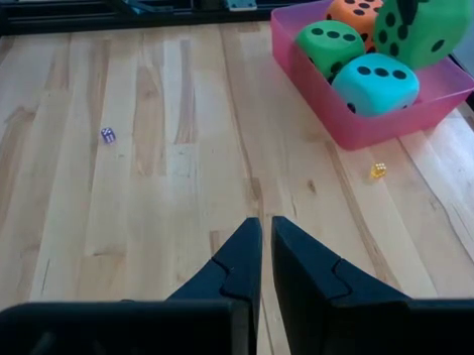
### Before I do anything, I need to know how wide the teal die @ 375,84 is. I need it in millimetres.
Probably around 91 millimetres.

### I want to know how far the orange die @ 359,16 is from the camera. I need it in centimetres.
Roughly 46.0 centimetres.

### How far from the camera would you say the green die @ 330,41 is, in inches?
17.0 inches, roughly.

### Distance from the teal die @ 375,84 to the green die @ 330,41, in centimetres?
Roughly 9.3 centimetres in a straight line.

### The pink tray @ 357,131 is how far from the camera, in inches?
15.7 inches or so.

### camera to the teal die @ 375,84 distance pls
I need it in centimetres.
38.3 centimetres from the camera.

